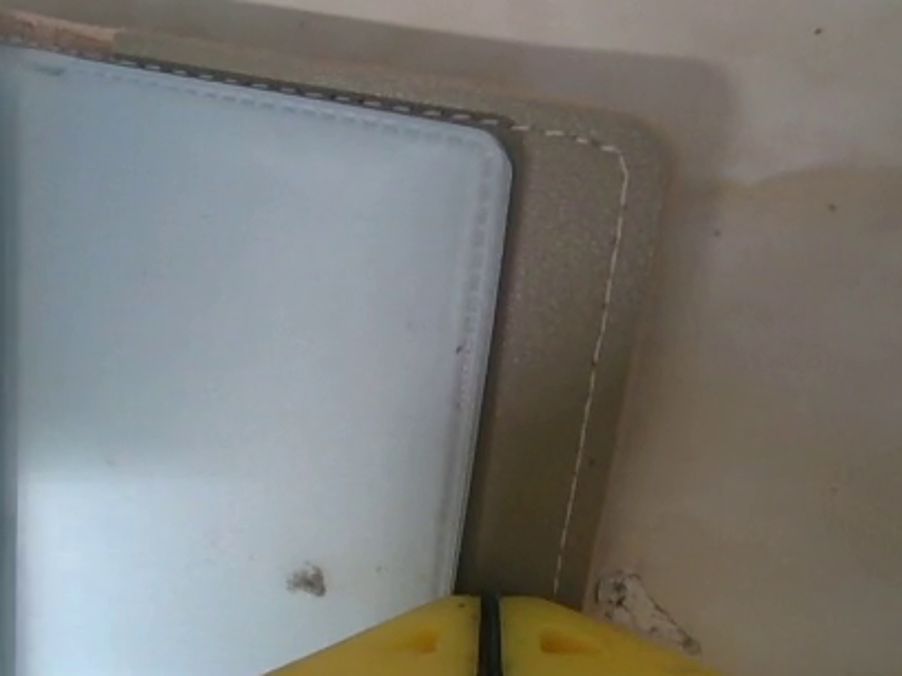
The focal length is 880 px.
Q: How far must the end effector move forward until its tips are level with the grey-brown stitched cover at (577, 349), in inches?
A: 0.3 in from the fingertips.
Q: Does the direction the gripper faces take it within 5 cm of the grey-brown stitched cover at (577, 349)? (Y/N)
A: Y
